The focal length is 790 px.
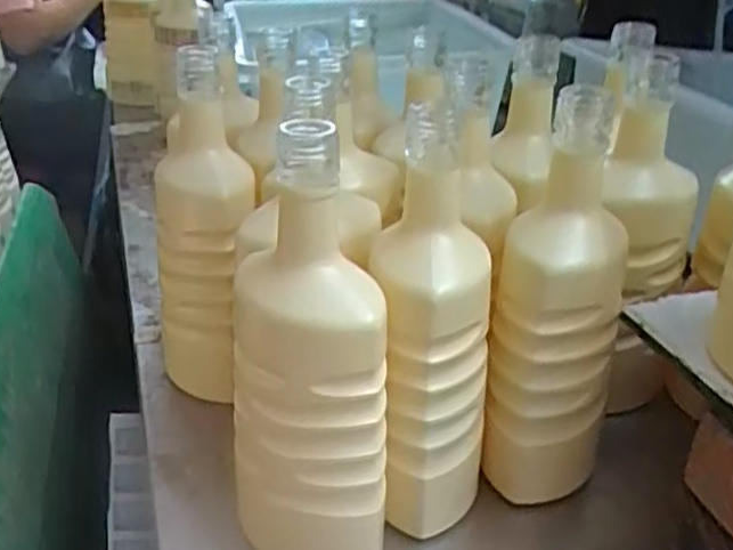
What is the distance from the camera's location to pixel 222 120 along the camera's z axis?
0.57m

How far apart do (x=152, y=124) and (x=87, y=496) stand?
0.44m

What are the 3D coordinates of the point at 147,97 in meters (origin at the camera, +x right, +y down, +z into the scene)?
(-0.268, -0.217, 0.960)

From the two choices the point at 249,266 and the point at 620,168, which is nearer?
the point at 249,266

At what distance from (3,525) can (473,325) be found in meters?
0.40

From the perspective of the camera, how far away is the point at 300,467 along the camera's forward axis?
16.57 inches

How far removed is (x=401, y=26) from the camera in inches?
28.02

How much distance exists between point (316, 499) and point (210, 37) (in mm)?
316

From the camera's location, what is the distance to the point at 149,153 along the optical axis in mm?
885

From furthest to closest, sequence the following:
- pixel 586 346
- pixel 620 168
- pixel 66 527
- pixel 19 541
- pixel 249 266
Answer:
1. pixel 66 527
2. pixel 19 541
3. pixel 620 168
4. pixel 586 346
5. pixel 249 266

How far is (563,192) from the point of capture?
46.2 cm

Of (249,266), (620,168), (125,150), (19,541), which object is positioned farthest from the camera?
(125,150)

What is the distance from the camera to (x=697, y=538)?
453mm

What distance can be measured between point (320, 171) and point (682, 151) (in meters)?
0.32

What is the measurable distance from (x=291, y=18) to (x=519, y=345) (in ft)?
1.36

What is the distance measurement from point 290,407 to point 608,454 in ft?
0.91

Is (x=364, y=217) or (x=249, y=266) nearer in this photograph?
(x=249, y=266)

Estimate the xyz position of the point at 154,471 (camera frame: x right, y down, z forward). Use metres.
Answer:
(-0.144, 0.133, 0.531)

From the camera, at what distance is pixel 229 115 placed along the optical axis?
22.37 inches

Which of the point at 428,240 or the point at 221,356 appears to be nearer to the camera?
the point at 428,240

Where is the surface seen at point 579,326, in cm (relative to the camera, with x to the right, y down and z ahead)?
(12.0, 2.9, 45.4)

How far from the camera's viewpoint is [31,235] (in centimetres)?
74.7

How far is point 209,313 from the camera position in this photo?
558 millimetres
